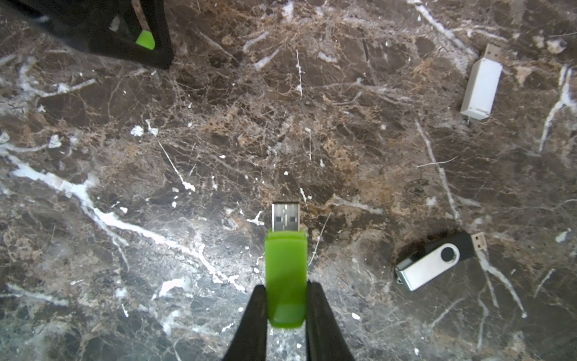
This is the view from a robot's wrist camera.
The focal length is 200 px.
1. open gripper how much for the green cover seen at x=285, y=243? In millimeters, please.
About 18 mm
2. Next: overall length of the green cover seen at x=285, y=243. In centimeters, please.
About 4.1 cm
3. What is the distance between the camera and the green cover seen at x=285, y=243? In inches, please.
About 3.4 in
